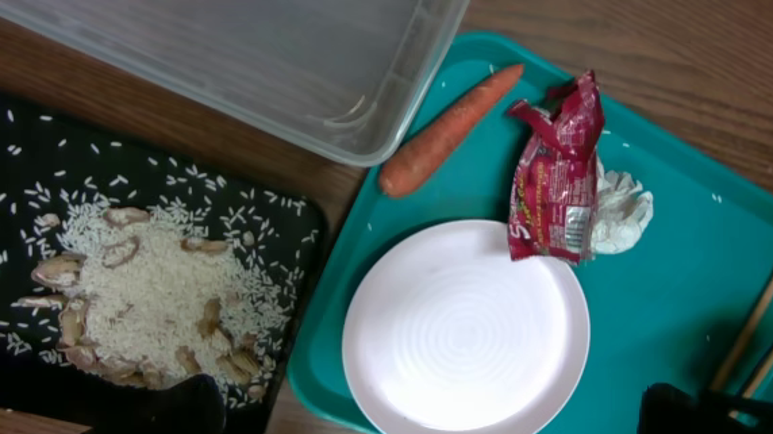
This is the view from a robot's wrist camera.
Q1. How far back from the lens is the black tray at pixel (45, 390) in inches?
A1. About 11.6 inches.

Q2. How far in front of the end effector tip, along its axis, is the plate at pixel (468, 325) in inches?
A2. About 8.0 inches.

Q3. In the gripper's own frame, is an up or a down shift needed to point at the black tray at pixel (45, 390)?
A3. Down.

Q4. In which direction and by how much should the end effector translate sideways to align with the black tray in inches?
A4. Left: 10.3 inches.

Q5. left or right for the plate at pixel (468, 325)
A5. Right.

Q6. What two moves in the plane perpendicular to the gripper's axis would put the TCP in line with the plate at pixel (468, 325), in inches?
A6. Right: 1.1 inches / down: 5.1 inches.

